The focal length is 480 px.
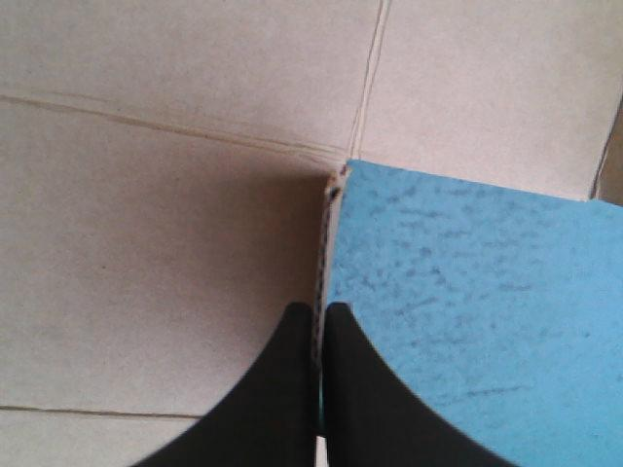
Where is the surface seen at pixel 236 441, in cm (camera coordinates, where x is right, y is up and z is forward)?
(-1.0, -3.1, 6.4)

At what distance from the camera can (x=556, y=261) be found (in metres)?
0.201

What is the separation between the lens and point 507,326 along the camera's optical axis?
20.4cm

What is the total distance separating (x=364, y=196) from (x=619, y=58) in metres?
0.111

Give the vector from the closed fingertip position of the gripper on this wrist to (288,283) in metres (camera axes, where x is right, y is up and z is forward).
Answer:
(-0.009, 0.006, 0.053)

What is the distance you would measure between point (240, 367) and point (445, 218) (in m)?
0.095

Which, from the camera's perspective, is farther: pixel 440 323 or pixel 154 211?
pixel 440 323

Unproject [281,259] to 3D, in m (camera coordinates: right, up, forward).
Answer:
(-0.010, -0.017, 0.173)

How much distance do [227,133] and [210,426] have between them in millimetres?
107

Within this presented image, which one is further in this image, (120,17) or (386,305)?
(386,305)

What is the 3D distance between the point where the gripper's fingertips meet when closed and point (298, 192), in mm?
61

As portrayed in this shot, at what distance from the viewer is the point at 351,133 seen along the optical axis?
168 mm

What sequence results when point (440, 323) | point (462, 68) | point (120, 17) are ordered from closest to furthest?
point (120, 17) → point (462, 68) → point (440, 323)

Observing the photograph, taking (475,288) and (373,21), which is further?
(475,288)

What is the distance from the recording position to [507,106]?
0.178 metres

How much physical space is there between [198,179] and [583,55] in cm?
14.8

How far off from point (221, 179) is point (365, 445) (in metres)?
0.113

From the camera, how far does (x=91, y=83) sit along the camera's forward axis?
0.476ft

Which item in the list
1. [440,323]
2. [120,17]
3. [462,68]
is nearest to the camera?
[120,17]

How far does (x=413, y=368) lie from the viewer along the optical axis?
7.82 inches

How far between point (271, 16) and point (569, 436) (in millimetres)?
230

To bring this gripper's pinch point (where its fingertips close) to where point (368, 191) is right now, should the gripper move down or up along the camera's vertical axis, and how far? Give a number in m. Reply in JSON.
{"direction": "up", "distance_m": 0.039}

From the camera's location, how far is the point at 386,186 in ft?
0.575

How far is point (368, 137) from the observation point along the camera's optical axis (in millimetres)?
170

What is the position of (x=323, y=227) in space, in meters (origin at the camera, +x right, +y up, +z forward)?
(0.005, -0.006, 0.171)

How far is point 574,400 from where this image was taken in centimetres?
22.5

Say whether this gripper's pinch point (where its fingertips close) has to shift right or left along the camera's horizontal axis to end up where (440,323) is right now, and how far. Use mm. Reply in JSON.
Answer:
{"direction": "right", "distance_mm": 51}
